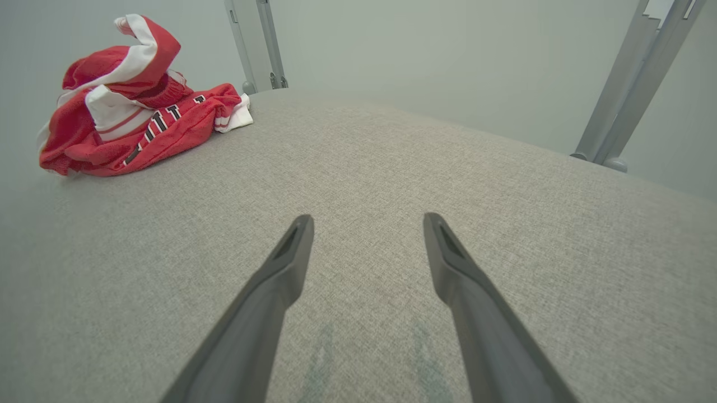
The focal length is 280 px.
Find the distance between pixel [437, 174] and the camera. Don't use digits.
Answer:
two hundred forty-five millimetres
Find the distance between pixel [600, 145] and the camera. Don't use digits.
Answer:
four hundred eighty-seven millimetres
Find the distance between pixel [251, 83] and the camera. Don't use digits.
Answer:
nine hundred eighty-four millimetres
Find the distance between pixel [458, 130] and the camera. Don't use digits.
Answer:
three hundred thirty-three millimetres
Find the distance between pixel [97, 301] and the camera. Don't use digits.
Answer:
one hundred eighty-two millimetres
